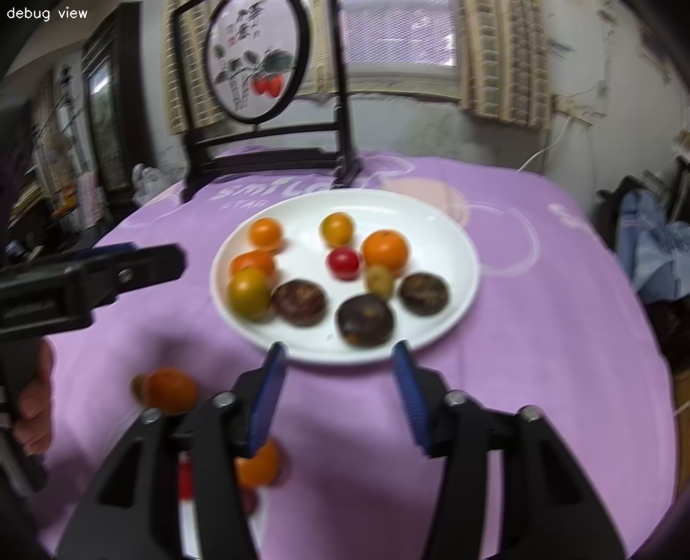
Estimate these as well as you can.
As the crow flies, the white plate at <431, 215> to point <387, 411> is 22 cm.
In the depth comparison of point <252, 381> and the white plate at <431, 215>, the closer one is point <252, 381>.
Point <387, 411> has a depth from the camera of 16 cm.
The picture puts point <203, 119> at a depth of 90 cm.
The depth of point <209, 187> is 51 cm.
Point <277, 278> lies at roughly 26 cm from the camera.
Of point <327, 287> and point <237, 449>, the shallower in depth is point <237, 449>.
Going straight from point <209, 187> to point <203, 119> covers 73 cm.
